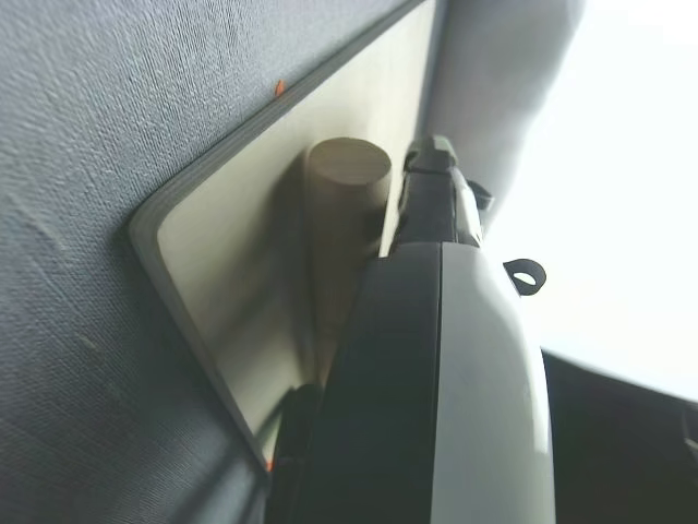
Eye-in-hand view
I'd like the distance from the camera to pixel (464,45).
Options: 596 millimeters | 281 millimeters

281 millimeters

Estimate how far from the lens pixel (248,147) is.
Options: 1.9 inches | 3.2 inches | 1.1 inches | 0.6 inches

3.2 inches

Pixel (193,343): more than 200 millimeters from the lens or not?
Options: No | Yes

No

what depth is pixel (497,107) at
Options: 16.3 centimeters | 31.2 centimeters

31.2 centimeters

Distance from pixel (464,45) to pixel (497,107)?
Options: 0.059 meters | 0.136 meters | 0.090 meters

0.059 meters

